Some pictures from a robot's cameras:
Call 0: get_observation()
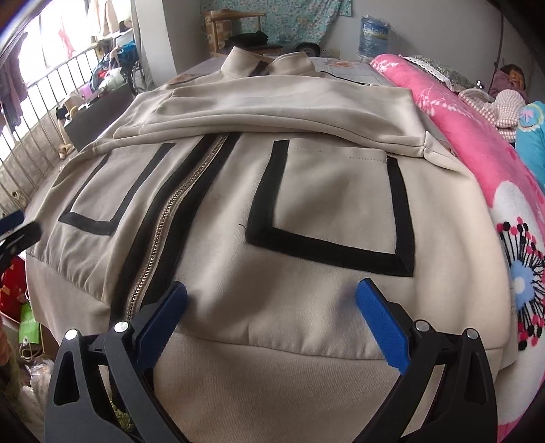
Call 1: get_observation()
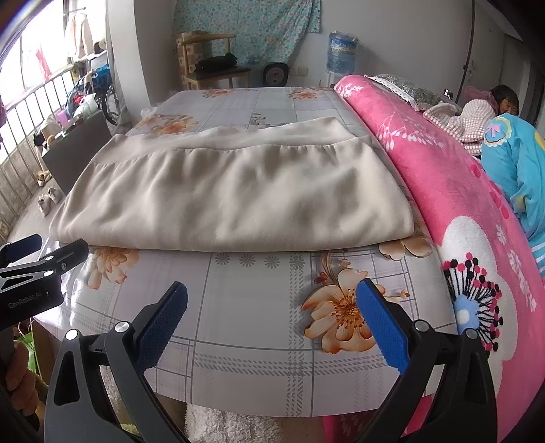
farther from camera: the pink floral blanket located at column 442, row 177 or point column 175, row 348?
Out of the pink floral blanket located at column 442, row 177 and point column 175, row 348, the one further from the camera is the pink floral blanket located at column 442, row 177.

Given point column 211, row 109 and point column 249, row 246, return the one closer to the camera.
Weighing point column 211, row 109 against point column 249, row 246 for camera distance, the nearer is point column 249, row 246.

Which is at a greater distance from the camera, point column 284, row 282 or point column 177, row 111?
Ranking point column 284, row 282 and point column 177, row 111 by depth, the farther comes out as point column 177, row 111.

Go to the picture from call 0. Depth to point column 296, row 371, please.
Measured from the camera, point column 296, row 371 is 3.6 inches away.

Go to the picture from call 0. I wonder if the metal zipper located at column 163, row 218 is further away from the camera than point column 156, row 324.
Yes

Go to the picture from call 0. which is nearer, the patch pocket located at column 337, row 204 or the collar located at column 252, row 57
When the patch pocket located at column 337, row 204 and the collar located at column 252, row 57 are compared by distance to the camera, the closer is the patch pocket.

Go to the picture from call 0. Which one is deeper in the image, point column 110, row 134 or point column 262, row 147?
Ranking point column 262, row 147 and point column 110, row 134 by depth, the farther comes out as point column 110, row 134.

